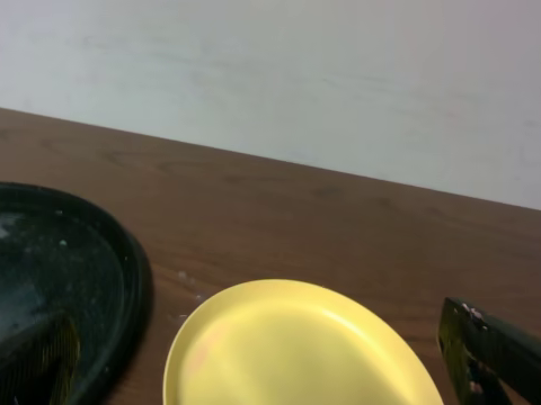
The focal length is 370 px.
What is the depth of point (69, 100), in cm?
65.4
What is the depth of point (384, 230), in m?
0.47
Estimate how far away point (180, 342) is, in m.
0.25
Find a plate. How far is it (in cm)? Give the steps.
Pixel: (281, 343)
Endpoints: (174, 342), (405, 342)
Size in pixels = 405 - 174 = 231 px
Physical size ~ 17.3 cm
Distance from the camera = focal length * physical size / size in pixels = 370 * 17.3 / 231 = 27.7 cm
